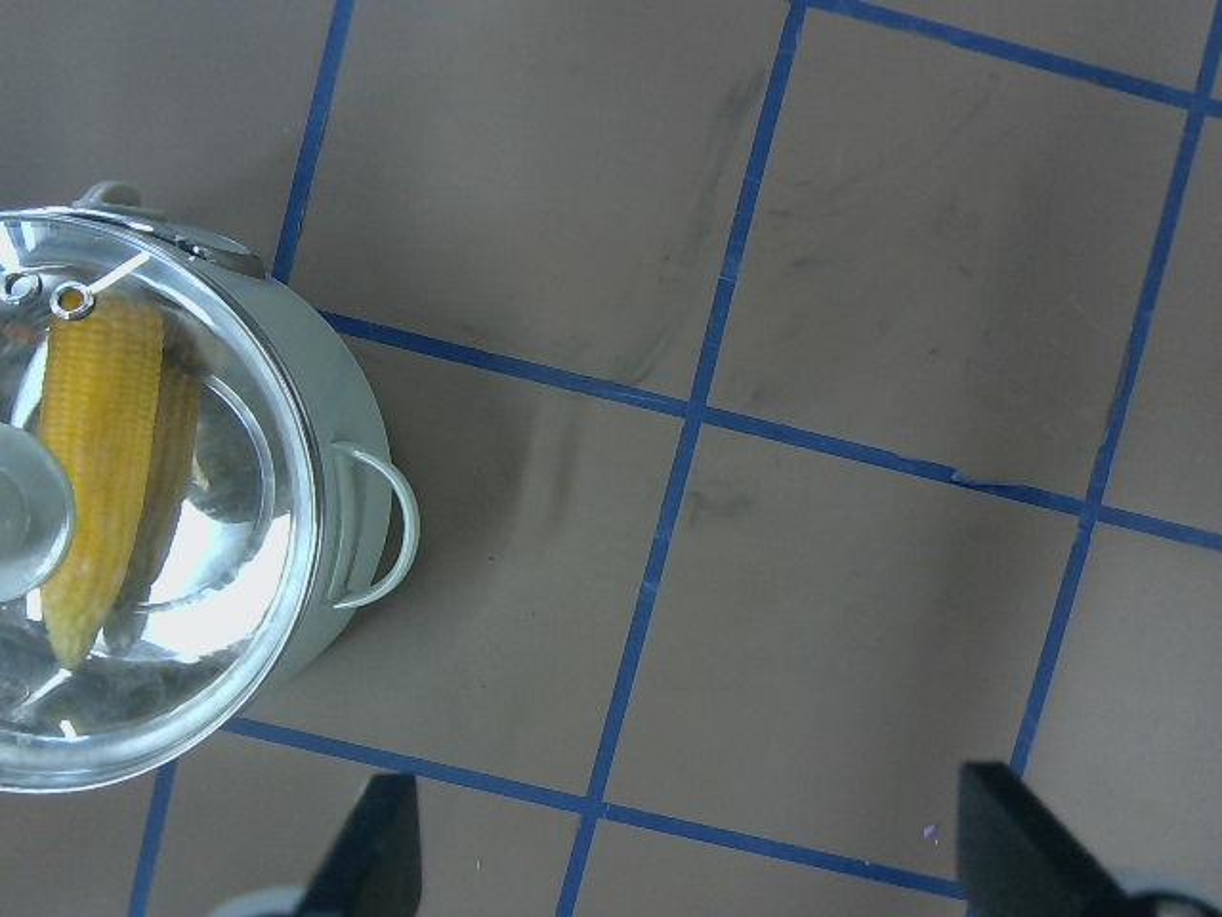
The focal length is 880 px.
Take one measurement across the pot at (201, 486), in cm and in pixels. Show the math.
Real size: about 21.9 cm
Edges: (209, 234), (209, 732)
Size in pixels = 732 - 234 = 498 px
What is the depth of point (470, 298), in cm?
49.6
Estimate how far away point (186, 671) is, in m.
0.403
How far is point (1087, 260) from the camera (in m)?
0.503
